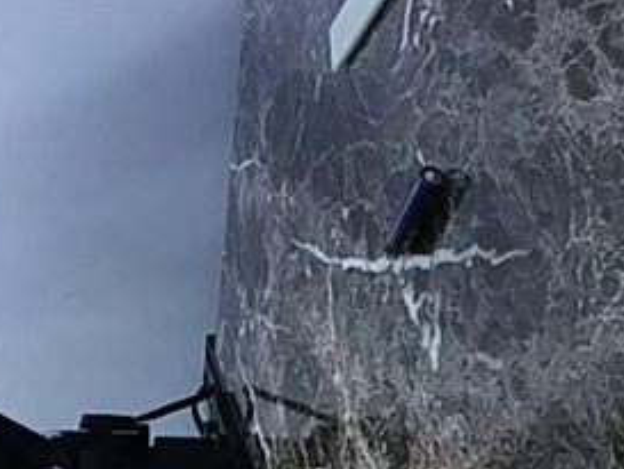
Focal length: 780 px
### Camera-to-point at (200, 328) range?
about 810 millimeters

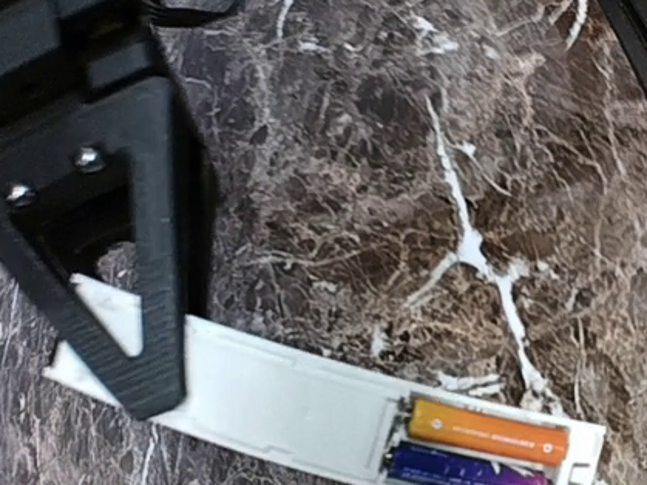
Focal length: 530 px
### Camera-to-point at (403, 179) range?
about 292 millimeters

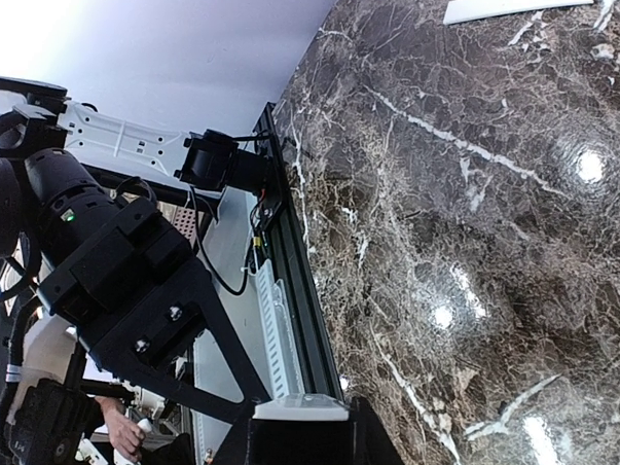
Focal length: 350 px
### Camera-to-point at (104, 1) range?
about 461 millimeters

